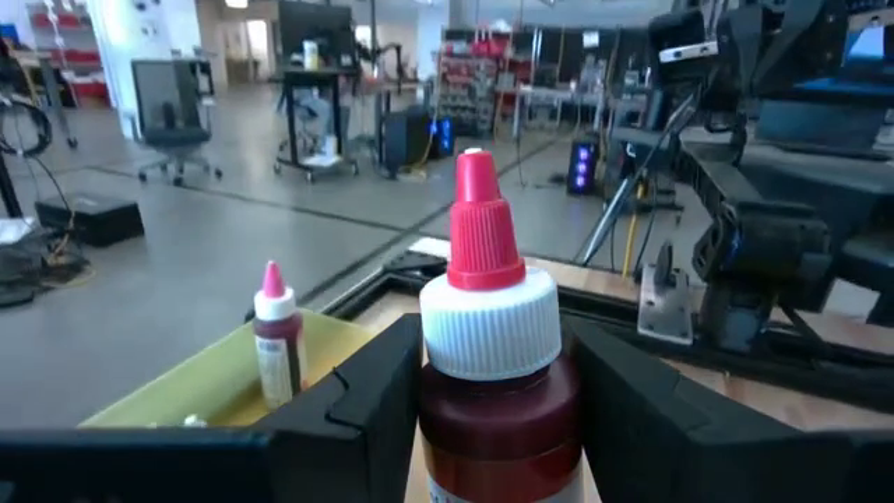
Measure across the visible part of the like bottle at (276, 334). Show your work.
Actual size ≈ 3.1 cm
Edges: (254, 334), (299, 334)
Size in pixels = 299 − 254 = 45 px
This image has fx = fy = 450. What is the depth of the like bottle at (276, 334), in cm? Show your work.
Distance = focal length × actual size / size in pixels = 450 × 3.1 / 45 = 31.0 cm
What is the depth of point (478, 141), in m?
5.346
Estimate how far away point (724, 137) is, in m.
0.585
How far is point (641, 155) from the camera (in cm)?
86.6
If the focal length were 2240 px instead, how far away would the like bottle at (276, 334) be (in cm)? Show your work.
Distance = focal length × actual size / size in pixels = 2240 × 3.1 / 45 = 154.3 cm
